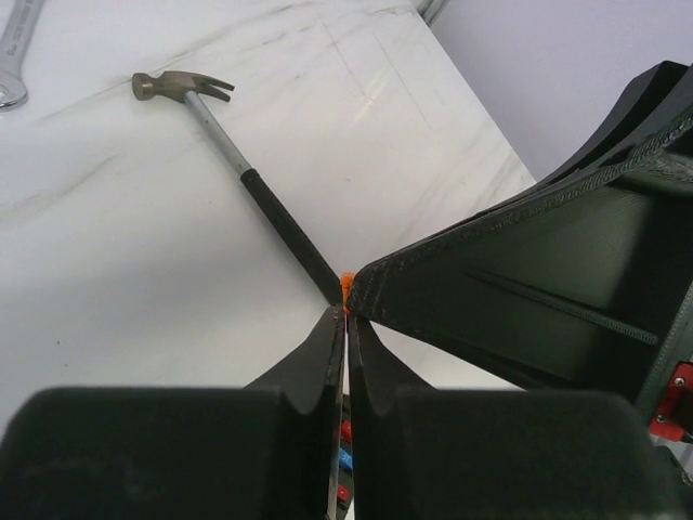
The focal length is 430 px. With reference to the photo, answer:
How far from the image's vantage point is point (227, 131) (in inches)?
14.37

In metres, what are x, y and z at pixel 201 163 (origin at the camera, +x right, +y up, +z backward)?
(-0.114, 0.078, -0.334)

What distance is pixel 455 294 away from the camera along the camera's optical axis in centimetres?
12.0

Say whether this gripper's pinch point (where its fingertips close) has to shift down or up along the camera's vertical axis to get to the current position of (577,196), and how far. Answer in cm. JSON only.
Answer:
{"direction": "up", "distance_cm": 3.4}

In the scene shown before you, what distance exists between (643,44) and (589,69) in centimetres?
6.6

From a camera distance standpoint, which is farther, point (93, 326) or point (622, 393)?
point (93, 326)

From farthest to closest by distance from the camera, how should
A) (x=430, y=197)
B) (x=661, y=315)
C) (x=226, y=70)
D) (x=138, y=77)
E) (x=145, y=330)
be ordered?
(x=430, y=197), (x=226, y=70), (x=138, y=77), (x=145, y=330), (x=661, y=315)

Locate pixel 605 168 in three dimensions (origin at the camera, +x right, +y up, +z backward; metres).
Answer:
(0.063, 0.023, -0.102)

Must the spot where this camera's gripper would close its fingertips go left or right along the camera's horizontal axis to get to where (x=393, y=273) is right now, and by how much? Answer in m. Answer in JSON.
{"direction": "right", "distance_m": 0.020}

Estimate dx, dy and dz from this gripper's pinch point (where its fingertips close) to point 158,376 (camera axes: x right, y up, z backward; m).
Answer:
(-0.103, -0.048, -0.094)

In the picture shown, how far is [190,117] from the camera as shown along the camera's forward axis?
351 mm

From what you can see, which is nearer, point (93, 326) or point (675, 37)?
point (93, 326)

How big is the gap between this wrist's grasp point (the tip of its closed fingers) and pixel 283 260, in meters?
0.184

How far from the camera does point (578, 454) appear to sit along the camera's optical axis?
0.101ft

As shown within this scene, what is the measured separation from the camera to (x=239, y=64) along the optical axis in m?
0.416

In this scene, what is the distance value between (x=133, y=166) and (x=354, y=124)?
24.3 cm

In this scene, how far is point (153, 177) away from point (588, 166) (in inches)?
11.14

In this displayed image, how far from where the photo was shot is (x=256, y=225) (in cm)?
33.1

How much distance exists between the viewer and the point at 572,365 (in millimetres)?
110

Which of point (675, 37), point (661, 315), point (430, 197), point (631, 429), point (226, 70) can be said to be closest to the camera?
point (631, 429)

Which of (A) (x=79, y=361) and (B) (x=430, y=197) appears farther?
(B) (x=430, y=197)

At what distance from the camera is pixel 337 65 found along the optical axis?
0.503 meters

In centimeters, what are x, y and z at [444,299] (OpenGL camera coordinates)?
(2.8, -1.1, -12.1)

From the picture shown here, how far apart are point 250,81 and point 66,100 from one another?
0.165 m

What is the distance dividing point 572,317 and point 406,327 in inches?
1.75

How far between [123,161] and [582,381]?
31.0 centimetres

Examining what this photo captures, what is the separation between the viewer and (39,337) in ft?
0.737
